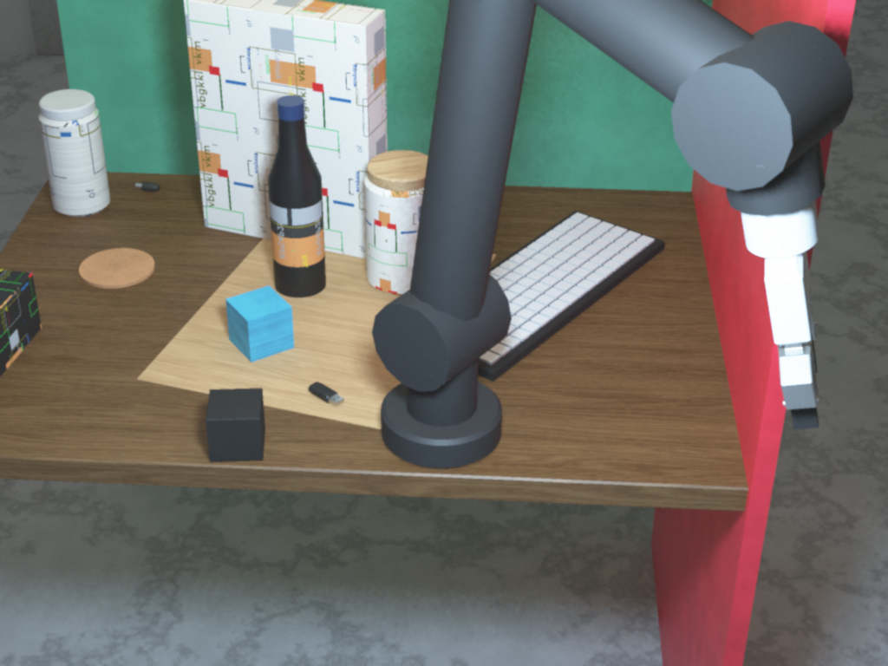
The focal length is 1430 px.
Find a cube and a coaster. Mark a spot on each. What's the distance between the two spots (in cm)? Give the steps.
Cube: at (236, 425), depth ≈ 136.5 cm
Coaster: at (116, 268), depth ≈ 169.1 cm
Offset in the image plane ≈ 25.0 cm
Depth offset = 169.1 - 136.5 = 32.6 cm
Distance = sqrt(offset in the image plane^2 + depth offset^2) = sqrt(25.0^2 + 32.6^2) = 41.1 cm
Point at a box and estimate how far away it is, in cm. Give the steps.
Location: (268, 68)
Opposite edges: (196, 129), (386, 129)
Apparent span = 386 - 196 = 190 px
Actual span ≈ 23.3 cm
Distance from the camera = focal length * actual span / apparent span = 1430 * 23.3 / 190 = 175.4 cm
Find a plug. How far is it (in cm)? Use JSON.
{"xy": [325, 394], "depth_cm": 146.9}
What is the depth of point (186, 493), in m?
2.31
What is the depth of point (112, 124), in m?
2.03
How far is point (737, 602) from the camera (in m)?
1.43
